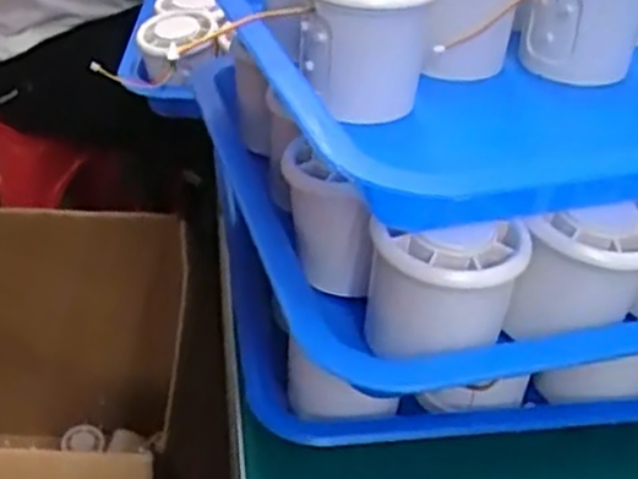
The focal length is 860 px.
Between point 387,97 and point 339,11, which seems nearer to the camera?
point 339,11

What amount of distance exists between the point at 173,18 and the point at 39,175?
0.642 metres

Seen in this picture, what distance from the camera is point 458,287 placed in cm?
30.2

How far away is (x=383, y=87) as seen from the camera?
0.420m

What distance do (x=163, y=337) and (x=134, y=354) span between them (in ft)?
0.214

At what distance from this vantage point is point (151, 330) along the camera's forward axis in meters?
1.174

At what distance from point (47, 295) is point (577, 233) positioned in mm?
1006

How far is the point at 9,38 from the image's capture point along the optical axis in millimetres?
1014

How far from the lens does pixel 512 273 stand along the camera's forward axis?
0.308 metres

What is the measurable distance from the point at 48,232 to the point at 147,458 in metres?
0.494

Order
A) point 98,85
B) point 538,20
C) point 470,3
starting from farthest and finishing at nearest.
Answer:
point 98,85 → point 538,20 → point 470,3

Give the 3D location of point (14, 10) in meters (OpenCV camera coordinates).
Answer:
(-0.366, -0.275, 0.997)

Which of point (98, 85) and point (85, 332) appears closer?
point (98, 85)

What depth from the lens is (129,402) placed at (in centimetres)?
124.7

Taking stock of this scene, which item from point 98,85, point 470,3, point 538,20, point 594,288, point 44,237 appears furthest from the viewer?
point 44,237

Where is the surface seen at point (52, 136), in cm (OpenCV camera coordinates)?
(-34.3, -13.2, 108.0)

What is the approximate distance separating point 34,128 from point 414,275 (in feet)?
2.876

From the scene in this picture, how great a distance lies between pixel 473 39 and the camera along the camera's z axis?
1.259 feet

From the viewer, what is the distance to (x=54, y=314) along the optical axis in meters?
1.215

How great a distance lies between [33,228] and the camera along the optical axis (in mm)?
1163

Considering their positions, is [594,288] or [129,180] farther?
[129,180]

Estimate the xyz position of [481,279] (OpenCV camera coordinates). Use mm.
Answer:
(55, 14, 302)
